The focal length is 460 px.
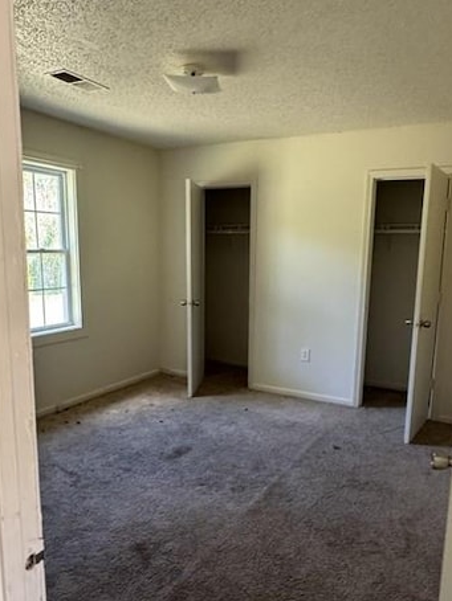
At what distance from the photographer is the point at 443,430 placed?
142 inches

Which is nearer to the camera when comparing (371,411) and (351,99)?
(351,99)

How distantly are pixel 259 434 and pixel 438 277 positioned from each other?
191cm

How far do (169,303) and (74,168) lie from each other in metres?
1.71

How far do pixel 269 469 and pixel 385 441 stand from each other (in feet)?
3.30

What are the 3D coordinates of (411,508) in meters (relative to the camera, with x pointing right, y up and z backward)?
(1.07, -1.21, -2.49)

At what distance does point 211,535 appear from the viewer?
2.31 meters

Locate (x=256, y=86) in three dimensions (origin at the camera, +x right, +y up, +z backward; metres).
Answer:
(0.21, 1.32, -2.92)

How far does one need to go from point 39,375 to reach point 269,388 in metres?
2.13

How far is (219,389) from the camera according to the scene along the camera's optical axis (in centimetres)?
465

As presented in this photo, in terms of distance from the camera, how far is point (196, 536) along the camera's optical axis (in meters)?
2.31

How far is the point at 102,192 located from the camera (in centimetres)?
441

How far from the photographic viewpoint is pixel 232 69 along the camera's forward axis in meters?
2.65

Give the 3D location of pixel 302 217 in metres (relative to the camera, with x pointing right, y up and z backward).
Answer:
(0.74, 0.75, -4.27)

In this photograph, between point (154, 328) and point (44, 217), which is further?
point (154, 328)

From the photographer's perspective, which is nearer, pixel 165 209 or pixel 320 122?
pixel 320 122

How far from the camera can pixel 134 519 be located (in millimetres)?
2480

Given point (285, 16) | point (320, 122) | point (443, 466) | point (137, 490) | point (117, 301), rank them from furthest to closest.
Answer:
point (117, 301)
point (320, 122)
point (137, 490)
point (285, 16)
point (443, 466)

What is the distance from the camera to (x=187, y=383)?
4.75 m

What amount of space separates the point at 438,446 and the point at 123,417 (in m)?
2.55

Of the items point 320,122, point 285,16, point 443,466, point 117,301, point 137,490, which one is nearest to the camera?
point 443,466

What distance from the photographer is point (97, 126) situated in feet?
13.6

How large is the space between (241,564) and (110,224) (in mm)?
3336
